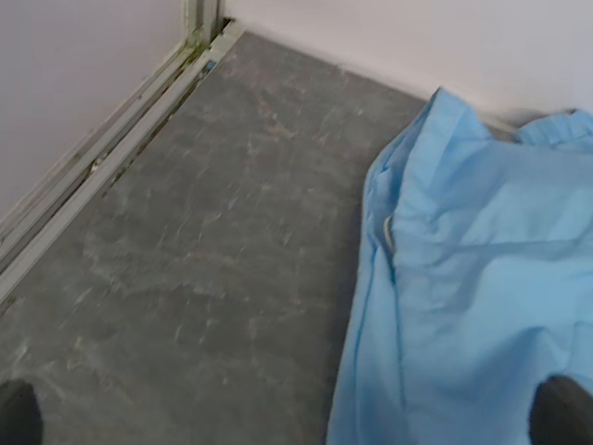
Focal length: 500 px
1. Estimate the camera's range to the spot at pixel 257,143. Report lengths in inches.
Depth: 16 in.
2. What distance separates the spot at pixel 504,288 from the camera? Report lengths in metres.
Estimated at 0.32 m.
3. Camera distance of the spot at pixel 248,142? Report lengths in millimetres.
About 410 mm from the camera.
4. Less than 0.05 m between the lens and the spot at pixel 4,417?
No
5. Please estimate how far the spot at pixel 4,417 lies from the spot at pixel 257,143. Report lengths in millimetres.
I'd say 339 mm.
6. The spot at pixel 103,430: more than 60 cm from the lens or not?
No
